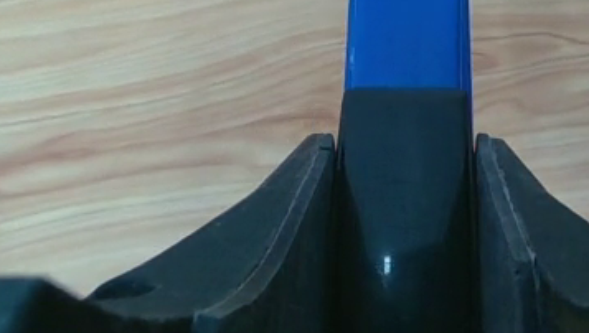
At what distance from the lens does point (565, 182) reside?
10.12 inches

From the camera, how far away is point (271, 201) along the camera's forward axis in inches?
4.33

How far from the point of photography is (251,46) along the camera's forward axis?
280 millimetres

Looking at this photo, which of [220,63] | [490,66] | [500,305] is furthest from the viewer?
[220,63]

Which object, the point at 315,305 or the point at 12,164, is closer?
the point at 315,305

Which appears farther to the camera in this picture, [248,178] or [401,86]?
[248,178]

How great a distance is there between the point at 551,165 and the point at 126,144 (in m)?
0.164

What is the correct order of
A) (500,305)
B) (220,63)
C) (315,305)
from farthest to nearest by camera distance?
(220,63)
(315,305)
(500,305)

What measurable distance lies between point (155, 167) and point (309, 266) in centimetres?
18.4

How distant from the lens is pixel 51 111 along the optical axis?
295 mm

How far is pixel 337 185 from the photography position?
132 millimetres

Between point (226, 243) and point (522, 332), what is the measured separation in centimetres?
3.8

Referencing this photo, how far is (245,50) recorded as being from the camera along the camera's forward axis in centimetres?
28.1

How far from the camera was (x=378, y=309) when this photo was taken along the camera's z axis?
12.2cm

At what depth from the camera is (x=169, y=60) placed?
11.28 inches

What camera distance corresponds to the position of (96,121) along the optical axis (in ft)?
0.958

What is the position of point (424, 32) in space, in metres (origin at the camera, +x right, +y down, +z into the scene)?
(0.026, -0.027, 0.139)

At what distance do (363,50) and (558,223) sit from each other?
5.9cm

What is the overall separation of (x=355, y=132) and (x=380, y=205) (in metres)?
0.015

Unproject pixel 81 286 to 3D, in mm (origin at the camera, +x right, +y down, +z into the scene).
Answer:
(-79, 44, 292)

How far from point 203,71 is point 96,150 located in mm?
52

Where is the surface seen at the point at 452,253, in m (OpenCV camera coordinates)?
(0.028, 0.015, 0.124)
